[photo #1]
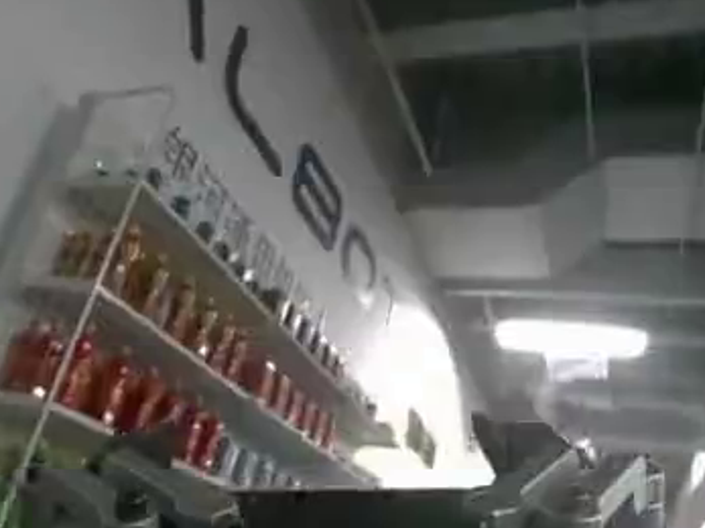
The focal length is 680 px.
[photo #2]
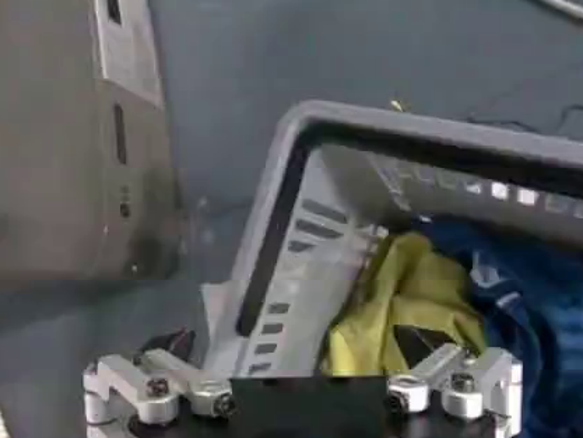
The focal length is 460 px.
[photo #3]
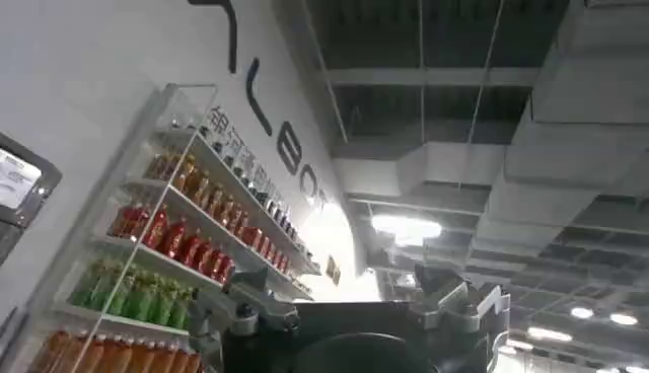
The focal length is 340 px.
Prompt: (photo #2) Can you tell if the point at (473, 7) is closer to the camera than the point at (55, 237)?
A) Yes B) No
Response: B)

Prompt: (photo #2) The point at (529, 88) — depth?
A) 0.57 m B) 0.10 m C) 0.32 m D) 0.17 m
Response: A)

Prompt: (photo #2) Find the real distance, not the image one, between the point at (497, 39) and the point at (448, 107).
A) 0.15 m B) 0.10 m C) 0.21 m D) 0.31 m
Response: B)

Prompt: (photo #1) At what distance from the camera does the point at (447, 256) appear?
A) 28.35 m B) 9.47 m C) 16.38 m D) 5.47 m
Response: D)

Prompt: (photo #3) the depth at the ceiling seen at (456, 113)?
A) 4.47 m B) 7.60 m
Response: A)

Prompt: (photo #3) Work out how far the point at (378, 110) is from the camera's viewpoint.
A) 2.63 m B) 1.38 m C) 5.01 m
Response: C)

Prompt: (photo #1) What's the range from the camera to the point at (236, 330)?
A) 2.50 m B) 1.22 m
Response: A)

